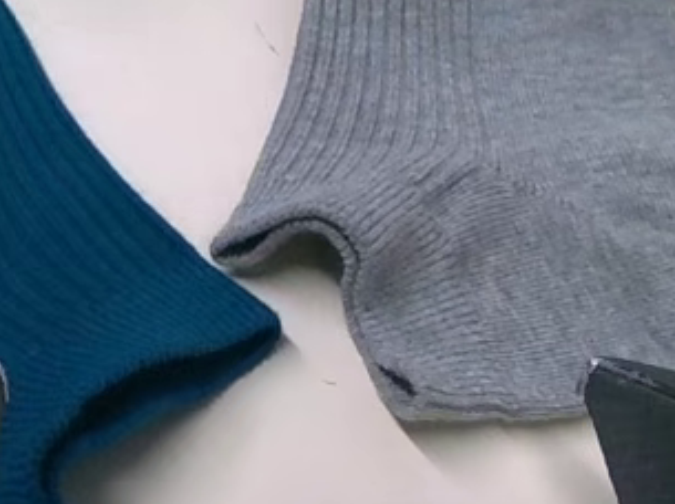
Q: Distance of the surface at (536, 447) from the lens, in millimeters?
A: I'd estimate 136mm.
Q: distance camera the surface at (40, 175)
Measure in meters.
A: 0.158m, roughly.
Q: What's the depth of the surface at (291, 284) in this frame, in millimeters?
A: 152mm or so.
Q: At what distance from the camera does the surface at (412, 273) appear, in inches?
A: Somewhere near 5.7in.
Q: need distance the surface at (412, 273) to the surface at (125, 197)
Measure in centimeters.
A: Looks like 5.5cm.
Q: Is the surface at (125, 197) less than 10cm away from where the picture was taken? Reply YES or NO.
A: NO
